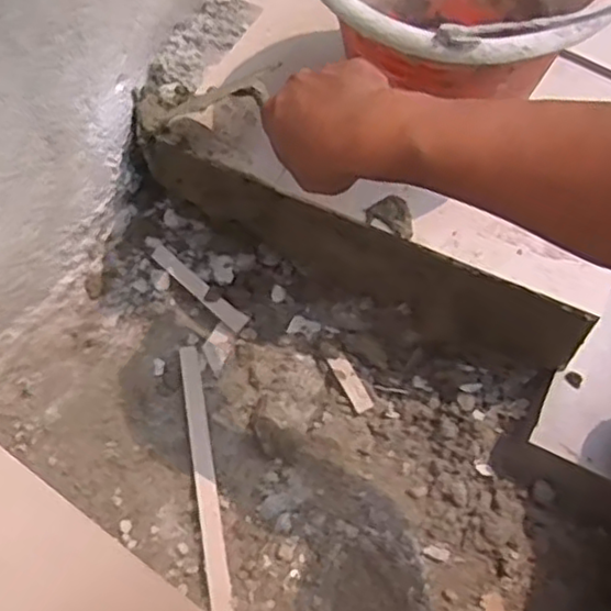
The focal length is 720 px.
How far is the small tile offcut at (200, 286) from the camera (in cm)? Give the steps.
Edges: (149, 243), (243, 327)
Actual size ~ 13.4 cm
Apparent size = sqrt((243 - 149)**2 + (327 - 243)**2) = 126 px
Depth = focal length * actual size / apparent size = 720 * 13.4 / 126 = 76.6 cm
